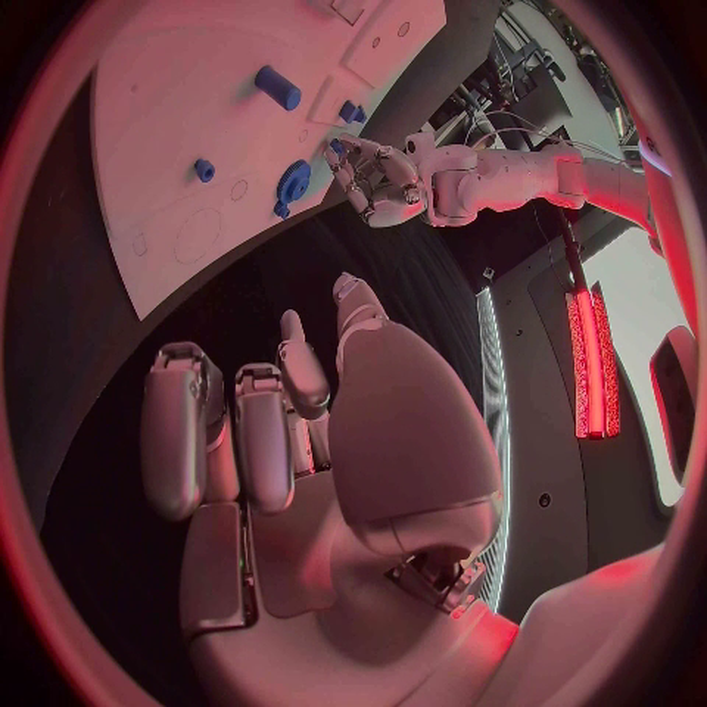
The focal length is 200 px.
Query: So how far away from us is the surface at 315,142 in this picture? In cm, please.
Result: 22.6 centimeters.
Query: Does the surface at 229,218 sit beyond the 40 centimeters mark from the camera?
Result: No.
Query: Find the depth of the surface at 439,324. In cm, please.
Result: 155.6 centimeters.
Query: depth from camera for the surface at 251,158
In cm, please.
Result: 16.2 centimeters.
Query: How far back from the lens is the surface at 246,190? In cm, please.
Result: 19.6 centimeters.
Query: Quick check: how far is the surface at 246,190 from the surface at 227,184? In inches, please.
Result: 1.4 inches.
